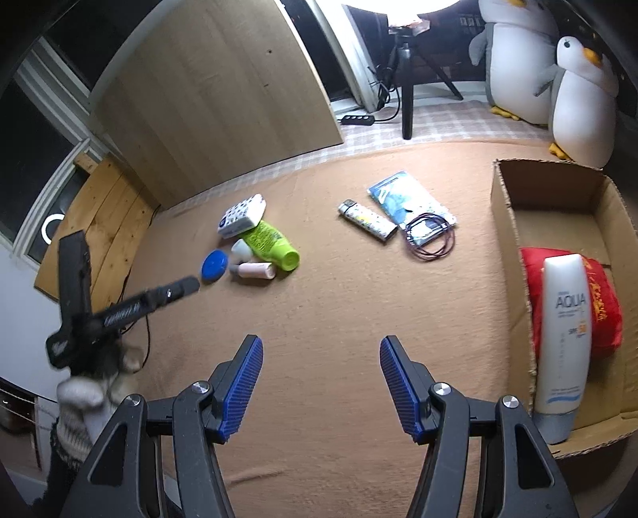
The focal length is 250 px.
Is the spot at (x=223, y=179) in excess of 30 cm from the lens?
yes

Give me the depth of the spot at (x=384, y=402). [centimetres] A rough figure will do.
19

Need depth of the spot at (x=447, y=275) from the camera. [centimetres] A rough figure will do.
22

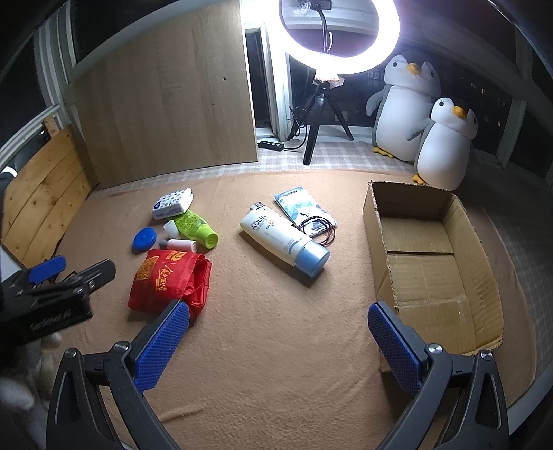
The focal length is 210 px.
Is the spot at (x=270, y=198) in excess of 70 cm from the lens?
no

Give me the depth of the spot at (x=308, y=109). [centimetres] A rough figure will do.
43

Need depth of the spot at (x=377, y=72) from the camera. [centimetres] A rough figure will do.
37

